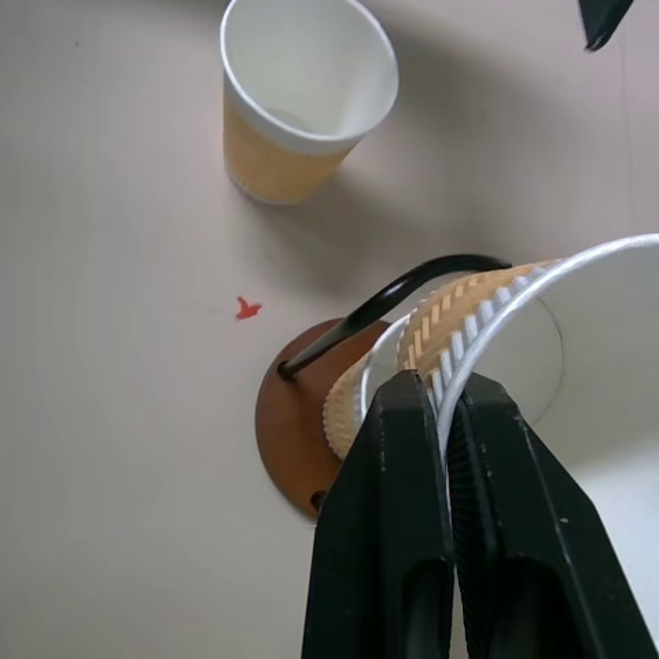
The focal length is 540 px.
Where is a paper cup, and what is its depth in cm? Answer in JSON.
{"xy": [312, 74], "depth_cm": 25.3}
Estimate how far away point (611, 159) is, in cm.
37.9
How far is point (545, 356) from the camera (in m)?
0.15
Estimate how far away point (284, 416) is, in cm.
25.9
